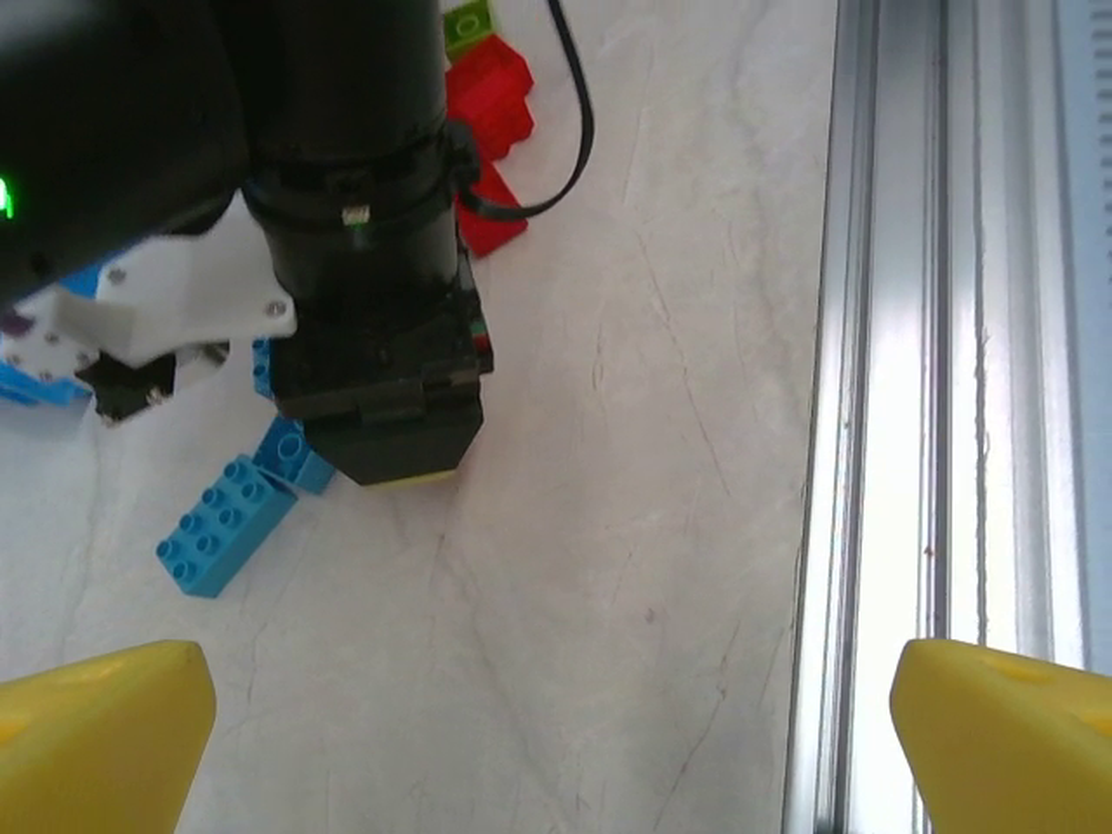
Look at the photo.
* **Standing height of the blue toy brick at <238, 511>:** 24 mm.
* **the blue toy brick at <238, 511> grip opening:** 35 mm.
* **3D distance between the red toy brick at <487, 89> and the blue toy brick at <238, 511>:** 244 mm.
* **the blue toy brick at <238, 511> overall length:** 61 mm.
